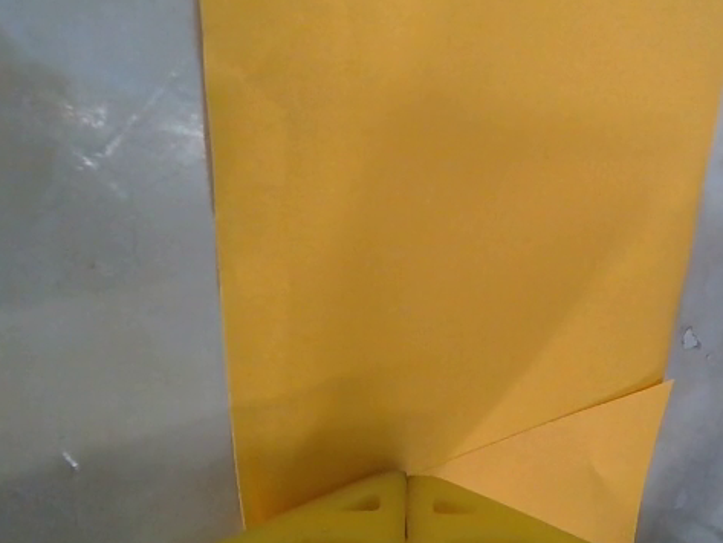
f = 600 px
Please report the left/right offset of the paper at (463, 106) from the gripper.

Right: 0.8 cm.

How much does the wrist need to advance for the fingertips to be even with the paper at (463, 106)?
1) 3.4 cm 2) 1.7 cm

2

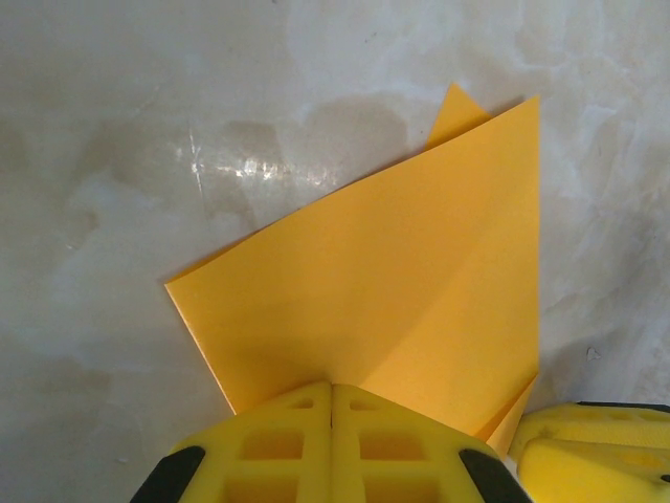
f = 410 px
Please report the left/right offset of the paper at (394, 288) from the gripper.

Right: 1.4 cm.

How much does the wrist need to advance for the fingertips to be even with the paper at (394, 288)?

1.4 cm.

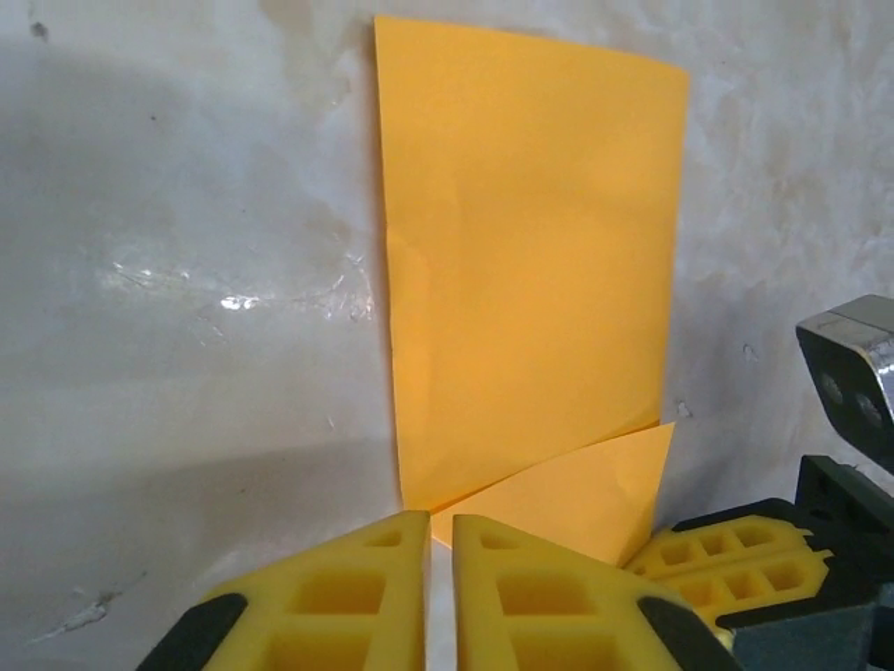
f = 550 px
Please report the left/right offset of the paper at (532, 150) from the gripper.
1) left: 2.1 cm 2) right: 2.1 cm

2

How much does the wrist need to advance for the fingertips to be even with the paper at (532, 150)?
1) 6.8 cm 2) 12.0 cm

1

